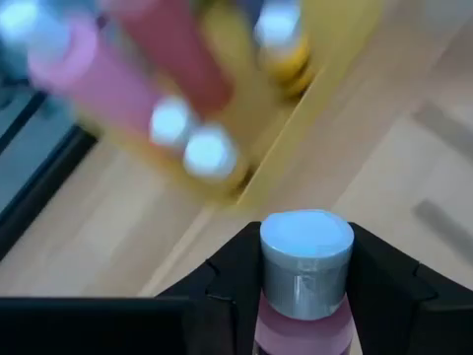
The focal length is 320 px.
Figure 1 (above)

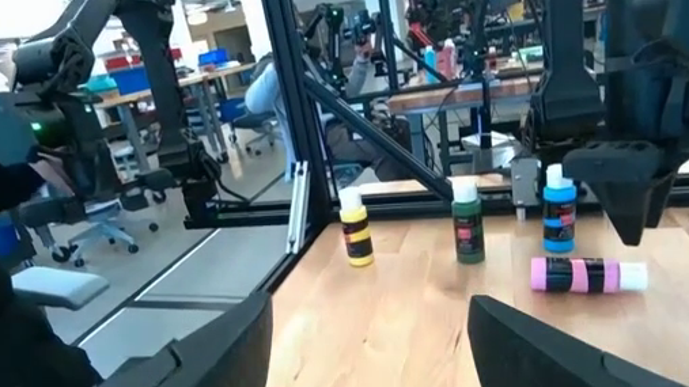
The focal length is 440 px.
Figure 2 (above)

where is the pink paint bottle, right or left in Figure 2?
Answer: Right.
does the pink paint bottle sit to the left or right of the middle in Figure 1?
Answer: Left.
